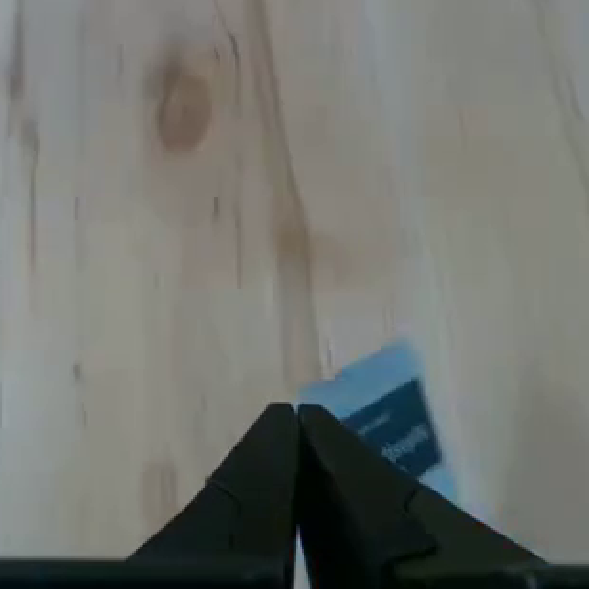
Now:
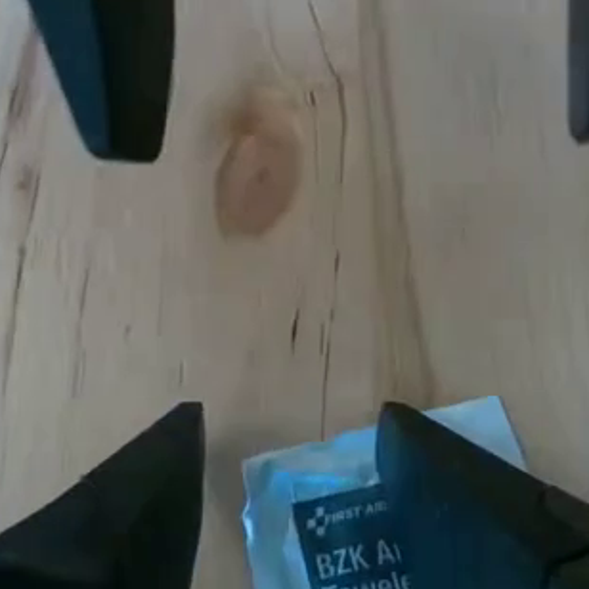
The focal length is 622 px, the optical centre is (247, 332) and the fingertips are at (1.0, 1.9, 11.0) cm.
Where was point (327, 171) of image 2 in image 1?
[229, 104]
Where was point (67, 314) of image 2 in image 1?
[67, 221]
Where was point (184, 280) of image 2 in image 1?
[142, 186]
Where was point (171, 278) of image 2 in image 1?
[133, 186]
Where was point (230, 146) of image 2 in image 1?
[163, 92]
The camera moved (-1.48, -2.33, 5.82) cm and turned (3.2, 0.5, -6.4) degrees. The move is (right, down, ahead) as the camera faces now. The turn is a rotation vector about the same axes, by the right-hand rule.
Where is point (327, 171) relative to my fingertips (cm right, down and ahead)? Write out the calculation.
In image 1: (229, 104)
Lens distortion: small
Without the rotation = (229, 104) rotated by (-3.2, -0.5, 6.4) degrees = (247, 142)
Parallax in x = 247 - 327 = -80 px
Pixels from centre = 247 - 247 = 0 px
Depth = (focal length · move right - pixels from centre · move ahead) / parallax = (622 · (-1.48) - 0 · 5.82) / (-80) = (-920.56 - 0) / (-80) = -920.56 / (-80) = 11.5 cm
Right of the camera = (x - centre x) · depth / focal length = (327 - 247) · 11.5 / 622 = 1.5 cm
Down from the camera = (y - centre y) · depth / focal length = (171 - 332) · 11.5 / 622 = -3.0 cm
Offset = (right, down, depth) - fingertips = (1.5, -3.0, 11.5) - (1.0, 1.9, 11.0) = (0.5, -4.9, 0.5) cm
Would closing now pinch that exact spot? no
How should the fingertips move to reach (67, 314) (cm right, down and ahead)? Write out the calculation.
In image 1: (67, 221)
Lens distortion: small
Without the rotation = (67, 221) rotated by (-3.2, -0.5, 6.4) degrees = (74, 237)
Parallax in y = 237 - 314 = -77 px
Pixels from centre = 237 - 332 = -95 px
Depth = (focal length · move down - pixels from centre · move ahead) / parallax = (622 · (-2.33) - (-95) · 5.82) / (-77) = (-1449.26 - (-552.9)) / (-77) = -896.36 / (-77) = 11.6 cm
Right of the camera = (x - centre x) · depth / focal length = (67 - 247) · 11.6 / 622 = -3.4 cm
Down from the camera = (y - centre y) · depth / focal length = (314 - 332) · 11.6 / 622 = -0.3 cm
Offset = (right, down, depth) - fingertips = (-3.4, -0.3, 11.6) - (1.0, 1.9, 11.0) = (-4.4, -2.2, 0.6) cm
Would closing now pinch that exact spot? no
